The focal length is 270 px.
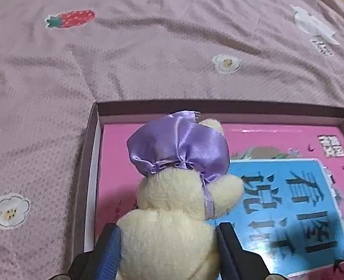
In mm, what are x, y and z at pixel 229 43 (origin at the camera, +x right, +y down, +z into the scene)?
(81, -137, 356)

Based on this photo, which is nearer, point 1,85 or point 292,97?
point 1,85

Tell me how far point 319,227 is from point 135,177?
6.96 inches

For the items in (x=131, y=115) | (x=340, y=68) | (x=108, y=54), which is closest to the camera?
(x=131, y=115)

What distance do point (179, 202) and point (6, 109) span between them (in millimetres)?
241

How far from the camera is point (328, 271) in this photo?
0.610ft

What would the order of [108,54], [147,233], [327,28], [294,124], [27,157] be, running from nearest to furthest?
[147,233] < [27,157] < [294,124] < [108,54] < [327,28]

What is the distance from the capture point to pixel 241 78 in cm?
32.2

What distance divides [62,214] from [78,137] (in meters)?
0.080

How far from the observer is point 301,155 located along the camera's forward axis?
0.266 meters

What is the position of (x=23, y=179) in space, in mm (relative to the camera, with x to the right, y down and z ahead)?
(-134, 33, 215)

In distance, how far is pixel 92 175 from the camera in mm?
225

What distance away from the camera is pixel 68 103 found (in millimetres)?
275

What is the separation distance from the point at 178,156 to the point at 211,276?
0.185 ft

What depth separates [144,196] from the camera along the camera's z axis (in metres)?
0.122

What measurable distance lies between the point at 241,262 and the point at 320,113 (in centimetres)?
26.8

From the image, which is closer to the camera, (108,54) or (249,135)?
(249,135)

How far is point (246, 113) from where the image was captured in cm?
27.8

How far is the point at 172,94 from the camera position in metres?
0.300

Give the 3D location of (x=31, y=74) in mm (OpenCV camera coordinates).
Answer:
(-171, -82, 292)

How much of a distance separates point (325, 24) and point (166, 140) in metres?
0.520

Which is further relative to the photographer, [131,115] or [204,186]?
[131,115]

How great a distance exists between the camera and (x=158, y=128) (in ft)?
0.443
